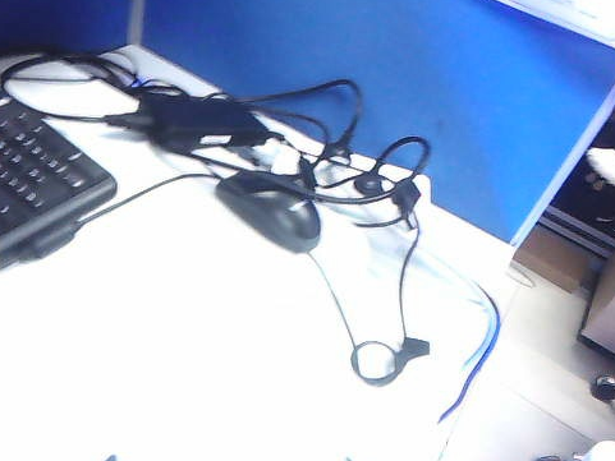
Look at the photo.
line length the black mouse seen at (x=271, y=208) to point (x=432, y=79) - 28.3 centimeters
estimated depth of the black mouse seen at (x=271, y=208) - 49.7 centimeters
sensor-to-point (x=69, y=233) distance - 44.8 centimeters
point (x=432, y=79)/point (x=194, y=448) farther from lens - Point (x=432, y=79)
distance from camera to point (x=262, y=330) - 44.4 centimeters
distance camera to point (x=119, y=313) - 41.9 centimeters
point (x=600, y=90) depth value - 58.5 centimeters
